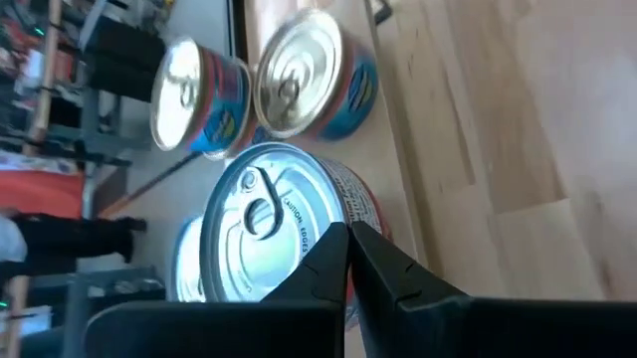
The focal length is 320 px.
more remote of pixel column 404, row 62 and the silver pull-tab lid located at column 261, row 218: Pixel column 404, row 62
depth gap pixel column 177, row 24 vs pixel column 373, row 146: 110.3 inches
pixel column 612, row 178 depth value: 6.5 inches
